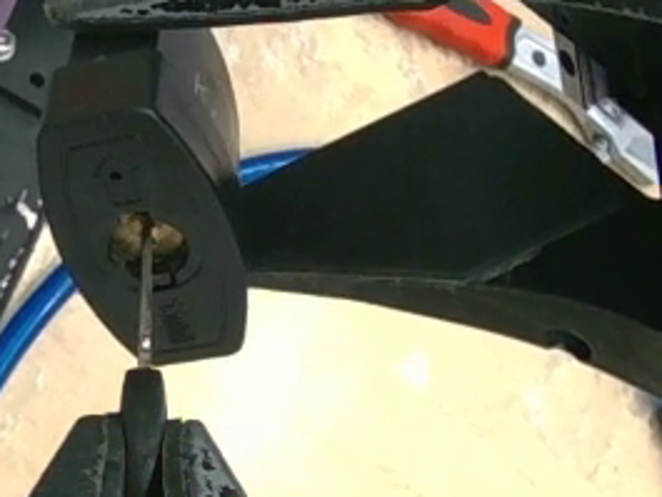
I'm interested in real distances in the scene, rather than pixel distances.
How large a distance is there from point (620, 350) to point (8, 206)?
0.28m

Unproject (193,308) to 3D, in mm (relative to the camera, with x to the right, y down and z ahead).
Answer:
(-24, 10, 188)

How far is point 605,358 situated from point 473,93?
0.211ft

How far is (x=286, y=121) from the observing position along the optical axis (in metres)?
0.49

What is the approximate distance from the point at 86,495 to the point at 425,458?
40.1 cm

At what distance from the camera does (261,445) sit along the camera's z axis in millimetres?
449

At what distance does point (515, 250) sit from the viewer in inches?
7.64

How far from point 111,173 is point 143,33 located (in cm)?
2.5

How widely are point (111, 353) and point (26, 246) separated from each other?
0.177 feet

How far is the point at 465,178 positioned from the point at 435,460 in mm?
306

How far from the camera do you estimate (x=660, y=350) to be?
0.585 feet

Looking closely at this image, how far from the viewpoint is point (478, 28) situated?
0.54m

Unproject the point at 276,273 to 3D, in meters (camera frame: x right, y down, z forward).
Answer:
(-0.011, 0.005, 0.205)

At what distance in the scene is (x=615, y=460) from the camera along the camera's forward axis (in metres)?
0.55

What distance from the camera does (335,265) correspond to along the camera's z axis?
0.20 m

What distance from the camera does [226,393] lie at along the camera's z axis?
0.45 m

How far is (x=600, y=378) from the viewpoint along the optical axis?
55.7 centimetres

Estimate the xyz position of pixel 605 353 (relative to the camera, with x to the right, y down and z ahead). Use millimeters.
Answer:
(45, 18, 189)
